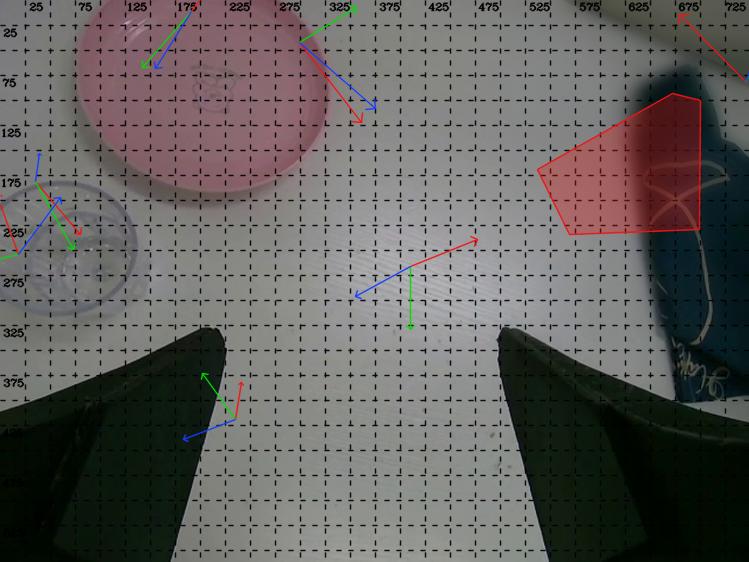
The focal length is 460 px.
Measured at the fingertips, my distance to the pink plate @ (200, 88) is 346 millimetres.
